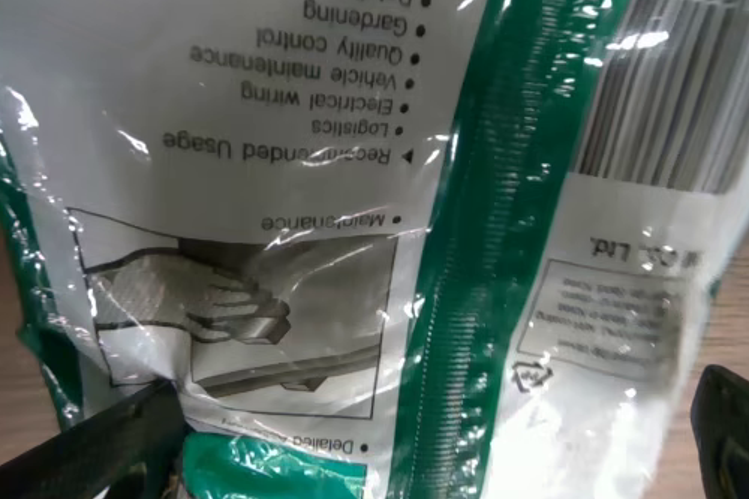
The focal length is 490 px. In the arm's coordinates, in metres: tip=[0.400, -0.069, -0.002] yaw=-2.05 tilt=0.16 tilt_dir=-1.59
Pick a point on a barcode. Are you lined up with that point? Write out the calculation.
Barcode: at (689, 77)
Where the gripper would land: (418, 397)
Offset right in the picture ~ 0.049 m
Offset up in the picture ~ 0.062 m
Picture right, in the arm's axes = (cos(yaw), sin(yaw)) = (cos(-2.05), sin(-2.05)) = (-0.461, -0.887)
Picture up, in the arm's axes = (-sin(yaw), cos(yaw)) = (0.887, -0.461)
Move = offset right * picture right + offset up * picture up = 0.049 * (-0.461, -0.887) + 0.062 * (0.887, -0.461) = (0.032, -0.072) m
Goal = tip + move = (0.400, -0.069) + (0.032, -0.072) = (0.432, -0.141) m
Distance to move = sqrt(0.032**2 + (-0.072)**2) = 0.079 m
Lined up (within 0.02 m)? 0.079 >= 0.02, so no
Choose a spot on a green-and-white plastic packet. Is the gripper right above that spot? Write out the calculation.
Green-and-white plastic packet: at (261, 125)
Where the gripper would land: (418, 397)
Offset right in the picture ~ -0.026 m
Offset up in the picture ~ 0.054 m
Picture right, in the arm's axes = (cos(yaw), sin(yaw)) = (cos(-2.05), sin(-2.05)) = (-0.461, -0.887)
Picture up, in the arm's axes = (-sin(yaw), cos(yaw)) = (0.887, -0.461)
Move = offset right * picture right + offset up * picture up = -0.026 * (-0.461, -0.887) + 0.054 * (0.887, -0.461) = (0.060, -0.002) m
Goal = tip + move = (0.400, -0.069) + (0.060, -0.002) = (0.460, -0.071) m
Distance to move = sqrt(0.060**2 + (-0.002)**2) = 0.060 m
Lined up (within 0.02 m)? 0.060 >= 0.02, so no
